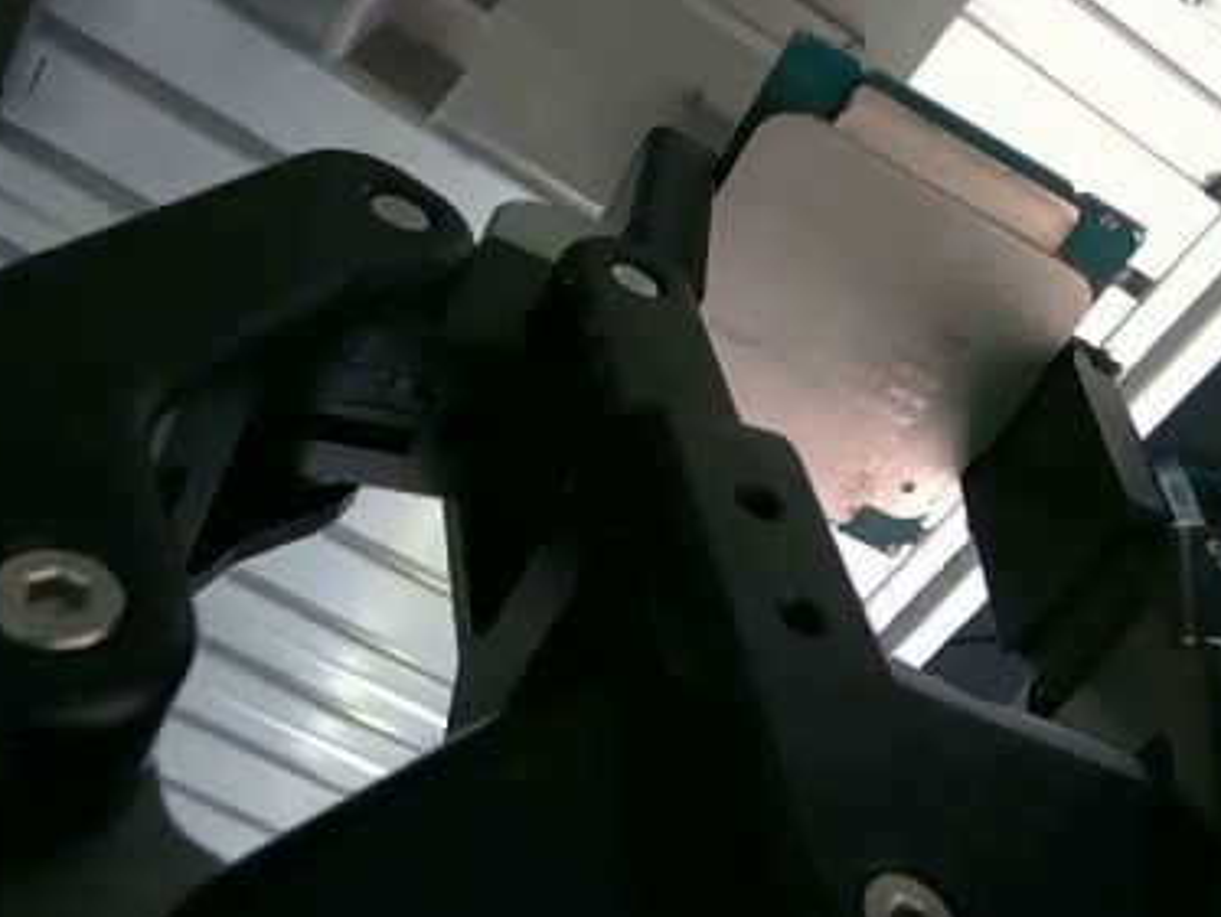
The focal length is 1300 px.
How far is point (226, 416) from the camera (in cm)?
8.6
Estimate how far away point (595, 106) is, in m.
0.380
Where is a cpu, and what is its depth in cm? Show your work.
Pixel: (883, 311)
Edges: (715, 194), (1019, 397)
Size in the image = sqrt((1019 - 715)^2 + (397 - 194)^2) = 366 px
Physical size: about 4.1 cm
Depth = focal length * physical size / size in the image = 1300 * 4.1 / 366 = 14.6 cm
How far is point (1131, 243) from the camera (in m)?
0.139
